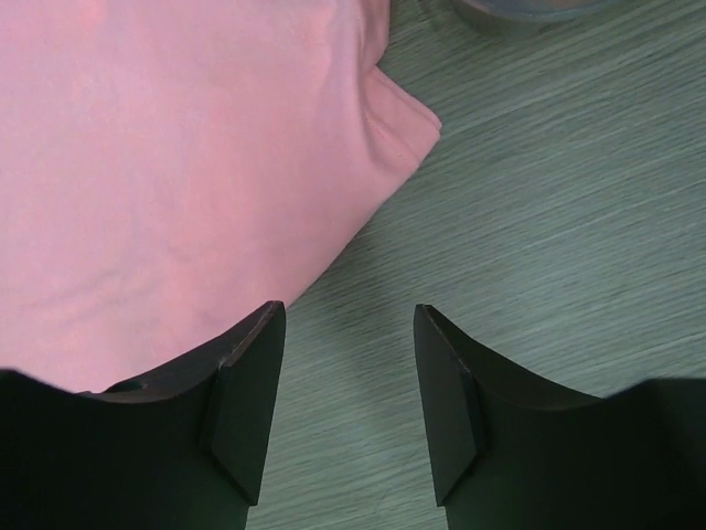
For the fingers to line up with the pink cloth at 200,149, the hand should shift 8.0 cm left.
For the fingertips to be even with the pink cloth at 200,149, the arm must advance 11.2 cm.
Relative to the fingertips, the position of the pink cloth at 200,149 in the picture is higher.
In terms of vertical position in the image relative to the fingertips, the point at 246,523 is further down.
